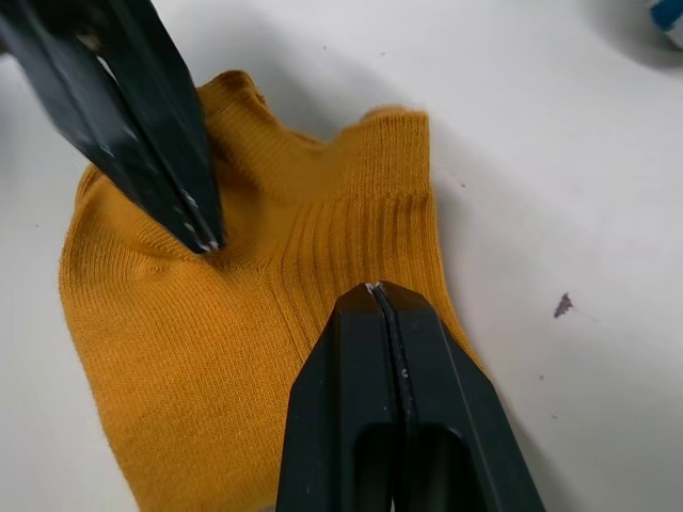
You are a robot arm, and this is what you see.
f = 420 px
Question: the point at <287, 200> vs the point at <625, 379>, which is further away
Answer: point at <287, 200>

Question: Give me the depth of the point at <258, 352>. Measure in metres. Number only.
Answer: 0.100

Question: I'd like the distance from the camera to the point at <382, 171>. Measure in metres. Number only.
Answer: 0.113

Question: I want to know how far the point at <360, 216> is from the camera. Measure in metres. Number only.
Answer: 0.108

Question: Quick one: depth of the point at <82, 33> (metres)? Number only.
Answer: 0.090

